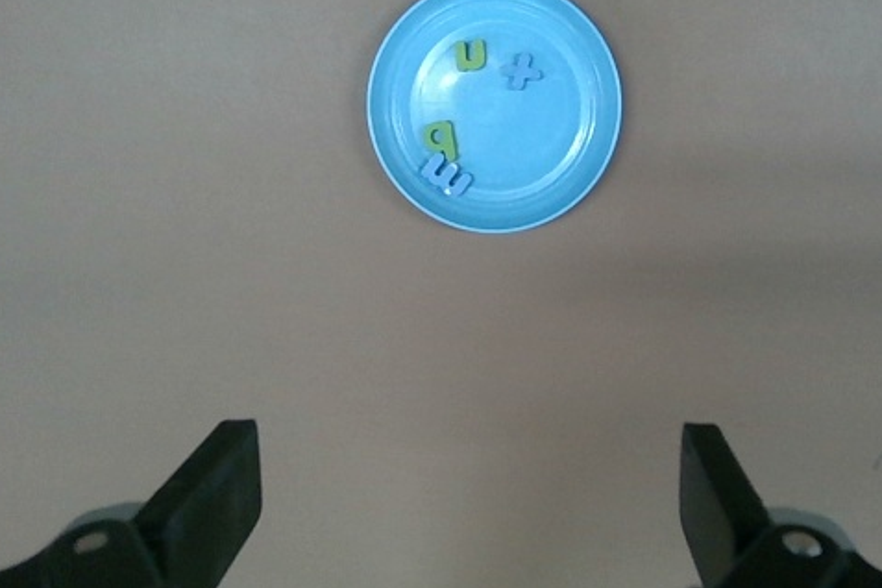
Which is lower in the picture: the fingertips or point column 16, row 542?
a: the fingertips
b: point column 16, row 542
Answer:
b
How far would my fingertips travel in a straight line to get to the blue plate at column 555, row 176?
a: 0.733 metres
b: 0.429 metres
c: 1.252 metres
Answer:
b
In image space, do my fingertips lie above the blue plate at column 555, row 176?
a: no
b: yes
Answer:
a
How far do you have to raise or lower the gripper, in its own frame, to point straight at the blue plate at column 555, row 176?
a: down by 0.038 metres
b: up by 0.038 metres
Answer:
b
